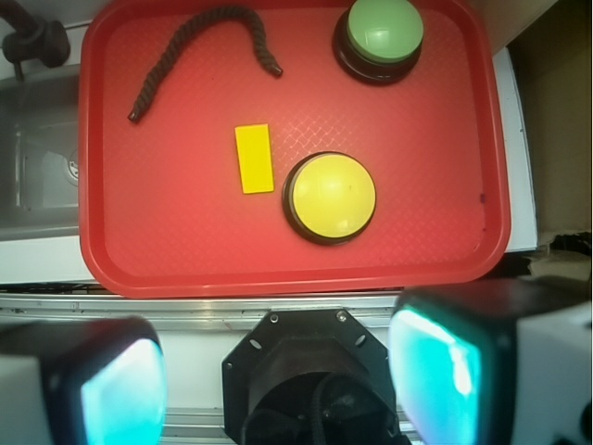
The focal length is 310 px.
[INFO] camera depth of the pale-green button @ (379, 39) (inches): 10
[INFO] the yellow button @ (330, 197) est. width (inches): 3
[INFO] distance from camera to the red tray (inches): 11
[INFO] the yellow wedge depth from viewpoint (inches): 11
